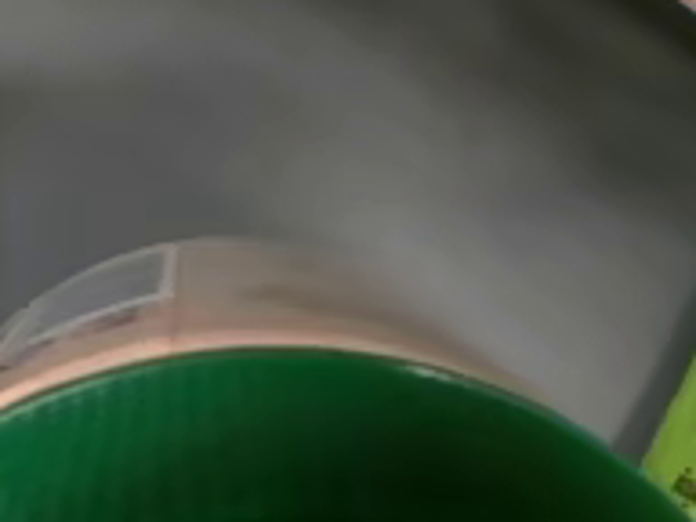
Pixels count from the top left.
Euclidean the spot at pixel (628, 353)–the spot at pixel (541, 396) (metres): 0.011
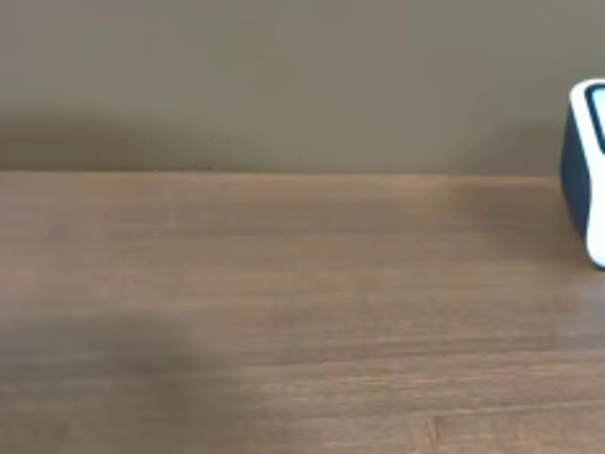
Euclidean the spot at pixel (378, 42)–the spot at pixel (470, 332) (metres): 0.244
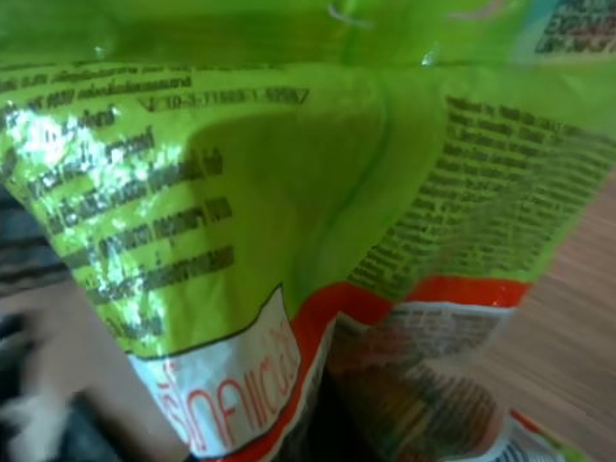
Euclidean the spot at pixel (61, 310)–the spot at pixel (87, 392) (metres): 0.106
